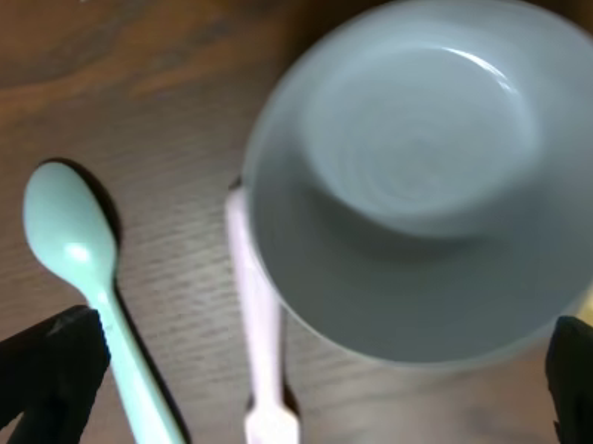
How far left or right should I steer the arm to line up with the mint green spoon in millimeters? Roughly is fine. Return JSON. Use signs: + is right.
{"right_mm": -97}
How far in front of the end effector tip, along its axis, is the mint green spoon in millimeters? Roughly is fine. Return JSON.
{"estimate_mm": 87}
